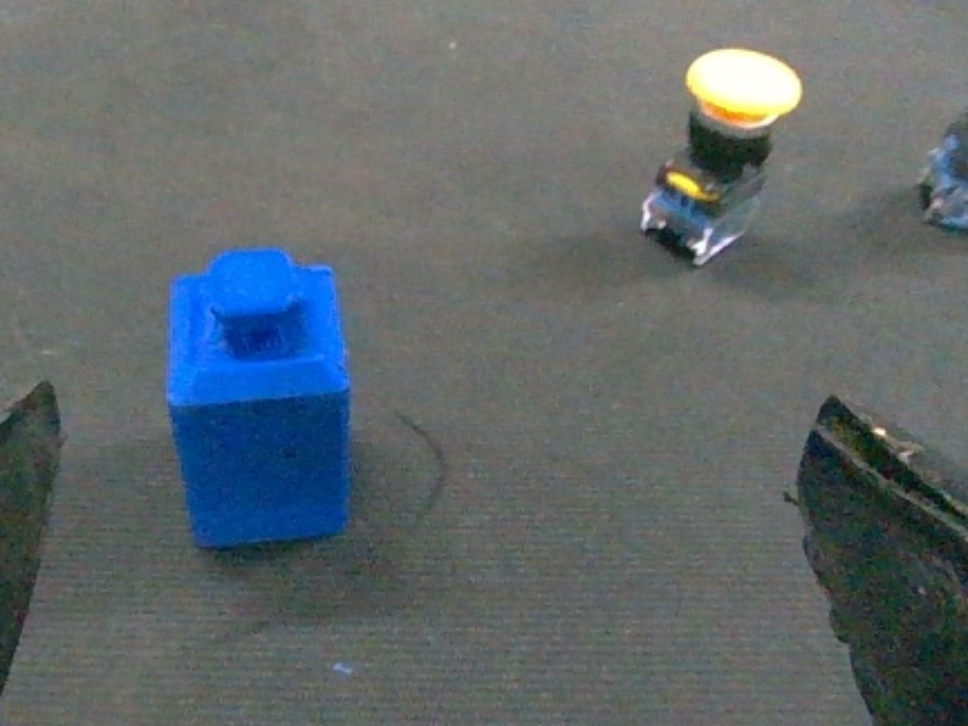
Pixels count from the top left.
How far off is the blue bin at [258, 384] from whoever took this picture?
approx. 22.6 centimetres
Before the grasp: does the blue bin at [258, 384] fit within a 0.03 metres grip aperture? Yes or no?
no
